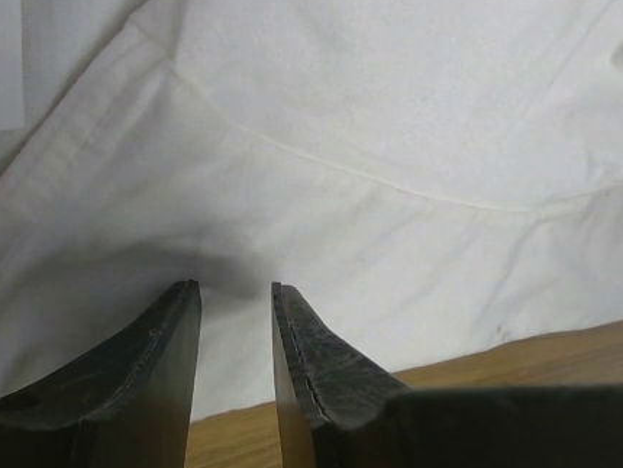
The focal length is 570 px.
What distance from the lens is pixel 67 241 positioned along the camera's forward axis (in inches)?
4.51

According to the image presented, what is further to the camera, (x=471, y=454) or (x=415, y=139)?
(x=415, y=139)

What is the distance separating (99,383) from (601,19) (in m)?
0.173

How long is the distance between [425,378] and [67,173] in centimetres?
19.8

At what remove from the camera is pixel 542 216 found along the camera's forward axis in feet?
0.744

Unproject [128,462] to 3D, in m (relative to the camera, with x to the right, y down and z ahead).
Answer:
(-0.023, 0.029, 0.070)

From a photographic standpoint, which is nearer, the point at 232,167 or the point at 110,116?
the point at 110,116

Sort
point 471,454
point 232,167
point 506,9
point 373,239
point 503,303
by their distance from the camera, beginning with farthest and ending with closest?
point 503,303, point 373,239, point 506,9, point 232,167, point 471,454

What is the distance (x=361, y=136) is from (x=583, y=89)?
87mm

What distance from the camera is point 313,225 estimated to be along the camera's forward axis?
0.157m

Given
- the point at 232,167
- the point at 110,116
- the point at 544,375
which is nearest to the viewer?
the point at 110,116

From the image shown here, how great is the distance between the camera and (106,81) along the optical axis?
0.344 ft

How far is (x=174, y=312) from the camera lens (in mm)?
117

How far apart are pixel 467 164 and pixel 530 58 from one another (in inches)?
1.33

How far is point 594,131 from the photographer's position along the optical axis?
0.204 meters

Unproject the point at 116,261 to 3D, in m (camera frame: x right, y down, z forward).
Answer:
(-0.045, 0.006, 0.127)

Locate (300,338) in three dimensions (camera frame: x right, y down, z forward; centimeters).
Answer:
(-0.2, 1.9, 10.2)

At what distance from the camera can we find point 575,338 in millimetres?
351

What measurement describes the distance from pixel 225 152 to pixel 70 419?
7.5 centimetres

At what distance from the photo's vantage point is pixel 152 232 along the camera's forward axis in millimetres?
127

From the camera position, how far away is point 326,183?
150 millimetres

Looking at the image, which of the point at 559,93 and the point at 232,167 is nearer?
the point at 232,167

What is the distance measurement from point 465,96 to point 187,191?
81 millimetres
